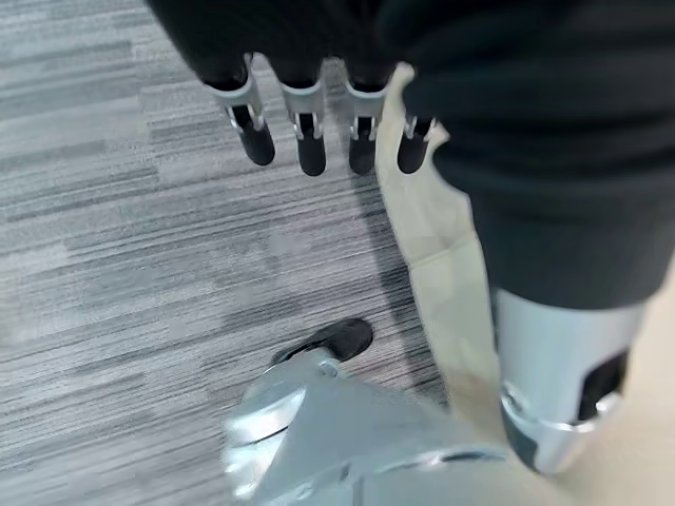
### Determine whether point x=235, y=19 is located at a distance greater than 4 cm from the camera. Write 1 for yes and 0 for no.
1

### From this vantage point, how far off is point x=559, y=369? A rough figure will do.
about 9 cm

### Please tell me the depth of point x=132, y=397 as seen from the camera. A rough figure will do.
about 58 cm

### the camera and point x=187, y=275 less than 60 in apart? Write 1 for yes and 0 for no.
1

